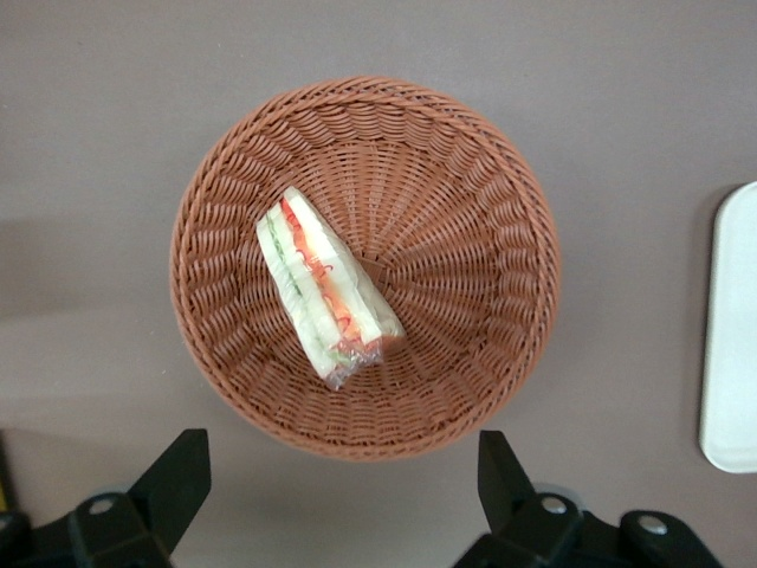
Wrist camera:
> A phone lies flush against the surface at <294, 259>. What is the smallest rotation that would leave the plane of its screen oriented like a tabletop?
44 deg
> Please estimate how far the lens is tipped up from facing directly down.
12 deg
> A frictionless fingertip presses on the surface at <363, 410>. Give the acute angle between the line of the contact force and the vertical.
60 deg
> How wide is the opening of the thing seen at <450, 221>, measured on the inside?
27.3 cm
